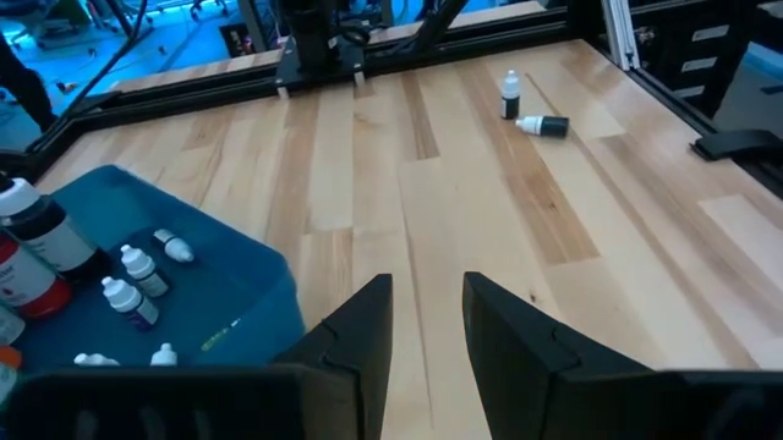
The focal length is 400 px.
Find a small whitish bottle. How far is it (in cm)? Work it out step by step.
Position in the image: (140, 264)
Edges: (122, 246), (163, 293)
Apparent size = √((163 − 122)² + (293 − 246)²) = 62 px
Physical size ≈ 4.7 cm
Distance = focal length × physical size / apparent size = 400 × 4.7 / 62 = 30.3 cm
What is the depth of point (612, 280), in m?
0.26
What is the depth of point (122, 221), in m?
0.37
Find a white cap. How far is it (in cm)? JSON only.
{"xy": [20, 196], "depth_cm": 28.5}
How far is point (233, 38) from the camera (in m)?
2.24
